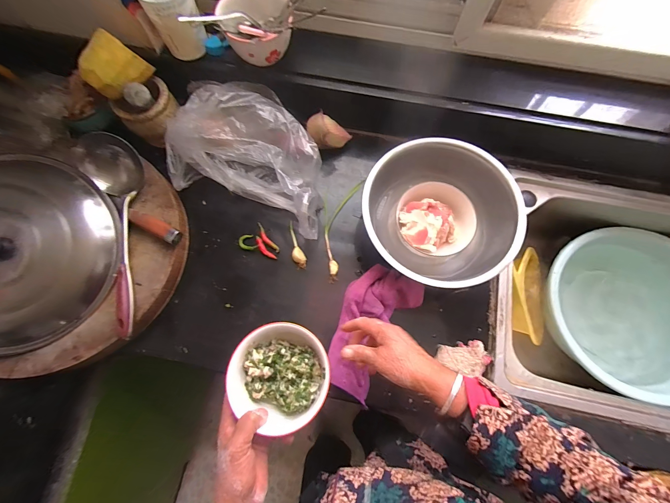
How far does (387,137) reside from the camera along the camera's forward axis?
0.630m

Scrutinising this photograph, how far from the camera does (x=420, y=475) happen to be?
0.313m

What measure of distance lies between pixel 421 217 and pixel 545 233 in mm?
431

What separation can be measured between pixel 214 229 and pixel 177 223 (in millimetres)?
66

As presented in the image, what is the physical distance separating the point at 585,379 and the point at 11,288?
1.097 m

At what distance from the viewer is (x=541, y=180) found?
1.976 ft

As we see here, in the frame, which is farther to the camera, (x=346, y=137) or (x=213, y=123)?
(x=346, y=137)

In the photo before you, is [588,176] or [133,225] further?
[588,176]

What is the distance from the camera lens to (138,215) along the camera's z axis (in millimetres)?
513

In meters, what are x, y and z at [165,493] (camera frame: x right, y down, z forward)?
(-0.603, 0.861, 1.031)

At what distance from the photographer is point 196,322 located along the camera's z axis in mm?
535

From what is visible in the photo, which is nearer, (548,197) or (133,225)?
(133,225)

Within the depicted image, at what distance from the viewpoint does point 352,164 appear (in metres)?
0.619

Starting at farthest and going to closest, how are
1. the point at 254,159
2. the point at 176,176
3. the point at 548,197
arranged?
1. the point at 548,197
2. the point at 176,176
3. the point at 254,159

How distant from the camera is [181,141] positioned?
51.3 cm

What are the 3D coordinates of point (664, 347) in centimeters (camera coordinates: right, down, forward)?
(75.6, 22.0, 66.3)

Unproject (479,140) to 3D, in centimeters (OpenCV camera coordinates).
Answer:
(33.6, -25.7, 67.1)

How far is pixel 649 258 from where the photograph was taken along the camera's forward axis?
705 millimetres

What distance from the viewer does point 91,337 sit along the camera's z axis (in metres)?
0.473

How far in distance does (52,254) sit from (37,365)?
0.175 meters

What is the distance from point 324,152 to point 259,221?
20.5cm

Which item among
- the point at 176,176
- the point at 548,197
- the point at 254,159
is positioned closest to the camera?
the point at 254,159

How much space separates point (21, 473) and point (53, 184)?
590mm
